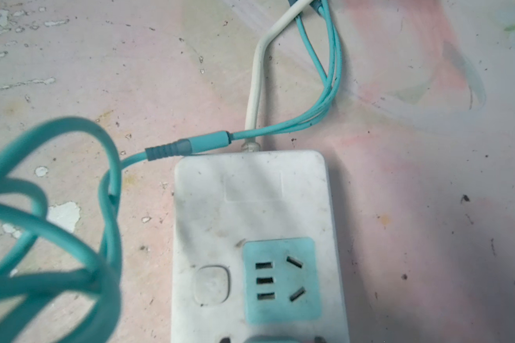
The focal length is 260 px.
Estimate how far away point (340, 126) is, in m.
0.17
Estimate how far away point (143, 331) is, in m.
0.14
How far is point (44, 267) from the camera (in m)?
0.14
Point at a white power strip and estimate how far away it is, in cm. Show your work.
Pixel: (253, 212)
Opposite edges: (172, 291), (339, 271)
Span in the image = sqrt((339 - 172)^2 + (291 - 271)^2) = 168 px
True span: about 7.6 cm
Distance = focal length * true span / span in the image = 260 * 7.6 / 168 = 11.8 cm
